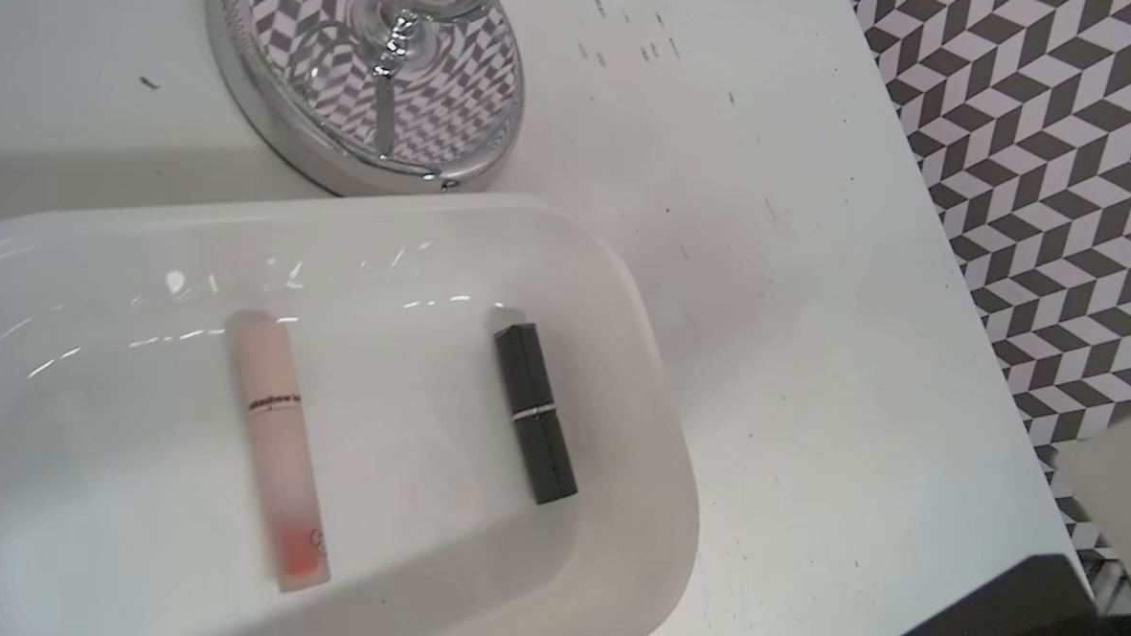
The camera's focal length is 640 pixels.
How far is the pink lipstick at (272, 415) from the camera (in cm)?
23.3
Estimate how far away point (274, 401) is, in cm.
24.4
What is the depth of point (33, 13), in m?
0.248
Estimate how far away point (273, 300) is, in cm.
25.8
